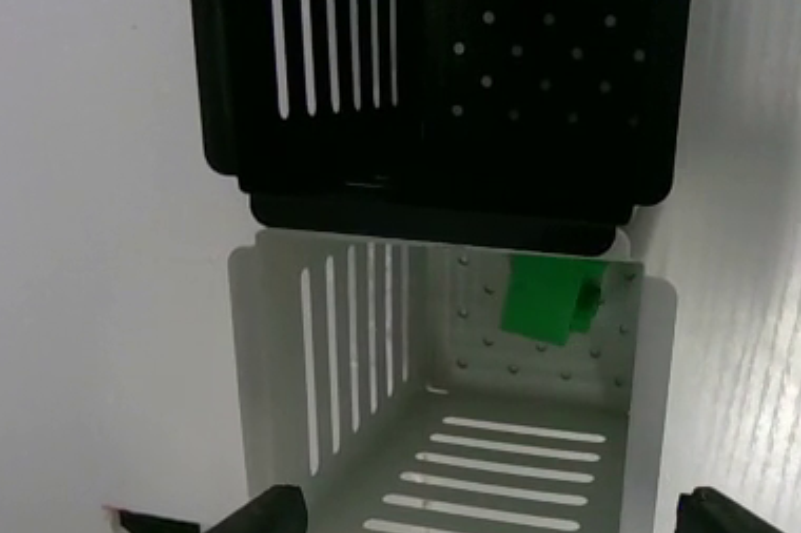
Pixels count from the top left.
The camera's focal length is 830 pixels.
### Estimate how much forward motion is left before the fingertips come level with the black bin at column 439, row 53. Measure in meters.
0.146 m

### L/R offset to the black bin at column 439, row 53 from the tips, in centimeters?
left: 1.4 cm

